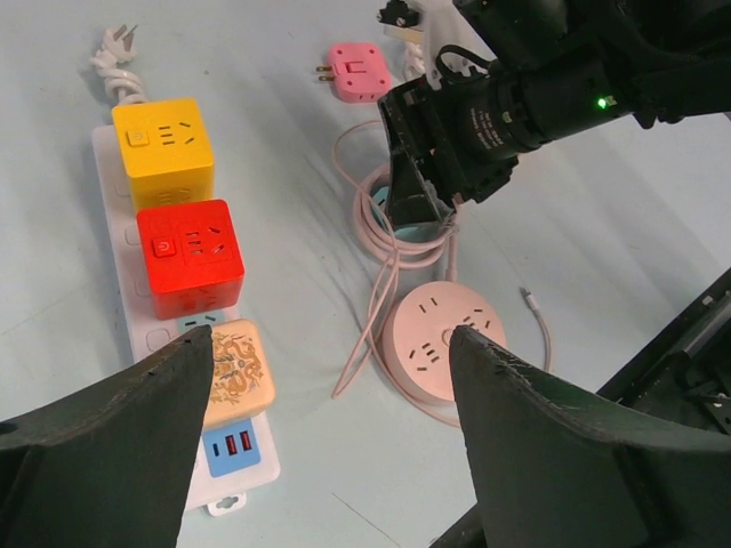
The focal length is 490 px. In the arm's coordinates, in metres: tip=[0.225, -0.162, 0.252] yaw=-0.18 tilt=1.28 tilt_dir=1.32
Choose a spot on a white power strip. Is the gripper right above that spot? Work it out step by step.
White power strip: pixel (216, 493)
Going straight down, the gripper lands at: (267, 419)
Gap right in the picture ~ -0.031 m
Gap up in the picture ~ -0.048 m
Picture right, in the arm's axes = (cos(yaw), sin(yaw)) = (cos(-0.18), sin(-0.18)) = (0.984, -0.179)
Picture up, in the arm's axes = (-sin(yaw), cos(yaw)) = (0.179, 0.984)
Move = gap right * picture right + gap up * picture up = -0.031 * (0.984, -0.179) + (-0.048) * (0.179, 0.984) = (-0.039, -0.042) m
New position = tip + move = (0.225, -0.162) + (-0.039, -0.042) = (0.186, -0.204) m
Length of the move = sqrt((-0.039)**2 + (-0.042)**2) = 0.057 m
Lined up (within 0.02 m)? 0.057 >= 0.02, so no
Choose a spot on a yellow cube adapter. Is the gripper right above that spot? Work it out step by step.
Yellow cube adapter: pixel (162, 137)
Going straight down, the gripper lands at: (267, 419)
Gap right in the picture ~ -0.086 m
Gap up in the picture ~ 0.177 m
Picture right, in the arm's axes = (cos(yaw), sin(yaw)) = (cos(-0.18), sin(-0.18)) = (0.984, -0.179)
Picture up, in the arm's axes = (-sin(yaw), cos(yaw)) = (0.179, 0.984)
Move = gap right * picture right + gap up * picture up = -0.086 * (0.984, -0.179) + 0.177 * (0.179, 0.984) = (-0.053, 0.190) m
New position = tip + move = (0.225, -0.162) + (-0.053, 0.190) = (0.172, 0.028) m
Length of the move = sqrt((-0.053)**2 + 0.190**2) = 0.197 m
Lined up (within 0.02 m)? 0.197 >= 0.02, so no
